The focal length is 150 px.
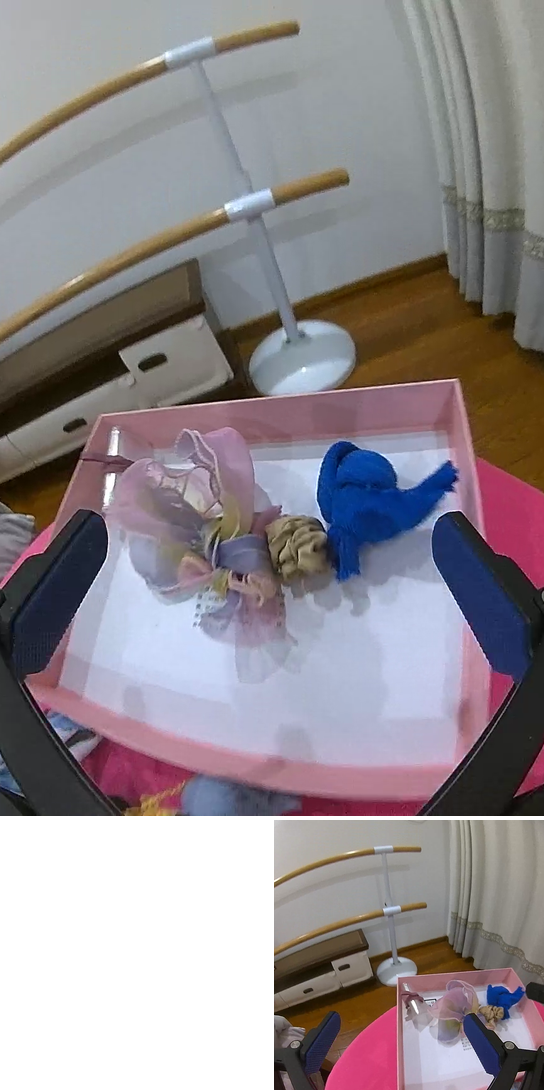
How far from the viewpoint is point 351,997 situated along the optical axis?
3.842 ft

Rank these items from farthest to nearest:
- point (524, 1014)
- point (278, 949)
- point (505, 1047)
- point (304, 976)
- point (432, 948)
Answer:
1. point (432, 948)
2. point (304, 976)
3. point (278, 949)
4. point (524, 1014)
5. point (505, 1047)

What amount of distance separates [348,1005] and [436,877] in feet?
4.590

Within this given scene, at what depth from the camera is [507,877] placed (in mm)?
754

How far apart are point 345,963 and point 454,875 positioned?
1.154 metres

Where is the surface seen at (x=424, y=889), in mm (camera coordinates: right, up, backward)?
(148, 619, -1296)

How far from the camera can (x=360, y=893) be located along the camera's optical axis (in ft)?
3.483

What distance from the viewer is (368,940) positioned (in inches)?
50.83

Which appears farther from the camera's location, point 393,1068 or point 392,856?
point 392,856

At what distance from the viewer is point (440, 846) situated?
1110 mm

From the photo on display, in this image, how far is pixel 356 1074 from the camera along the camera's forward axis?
181mm

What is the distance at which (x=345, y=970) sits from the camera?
3.282ft

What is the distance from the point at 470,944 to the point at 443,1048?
1.187m

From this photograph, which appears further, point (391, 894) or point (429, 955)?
point (429, 955)

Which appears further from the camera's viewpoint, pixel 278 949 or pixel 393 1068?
pixel 278 949

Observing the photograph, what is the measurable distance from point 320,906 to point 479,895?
1.236 m

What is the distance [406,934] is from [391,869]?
0.667 meters

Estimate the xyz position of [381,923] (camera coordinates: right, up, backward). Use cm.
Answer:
(-23.2, 27.7, -125.5)

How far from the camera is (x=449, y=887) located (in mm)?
1313

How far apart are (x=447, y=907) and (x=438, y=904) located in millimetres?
134

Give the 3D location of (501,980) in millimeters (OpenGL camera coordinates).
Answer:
(264, -64, -357)

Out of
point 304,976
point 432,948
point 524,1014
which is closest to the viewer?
point 524,1014

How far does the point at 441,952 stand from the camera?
1.613 metres
